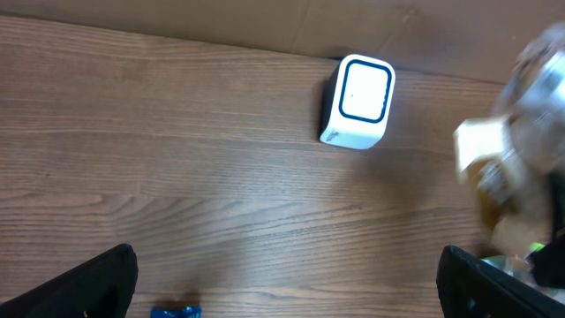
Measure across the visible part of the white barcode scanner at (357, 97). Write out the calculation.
Actual size ≈ 13.9 cm
Endpoints: (348, 147), (365, 56)
Size in the image = √((365 - 348)² + (147 - 56)²) = 93 px
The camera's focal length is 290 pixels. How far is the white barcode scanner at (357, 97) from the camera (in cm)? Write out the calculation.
Depth = focal length × actual size / size in the image = 290 × 13.9 / 93 = 43.3 cm
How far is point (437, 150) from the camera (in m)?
0.512
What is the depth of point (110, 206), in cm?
38.1
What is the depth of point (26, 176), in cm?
36.9
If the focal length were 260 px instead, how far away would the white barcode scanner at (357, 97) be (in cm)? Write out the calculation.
Depth = focal length × actual size / size in the image = 260 × 13.9 / 93 = 38.9 cm
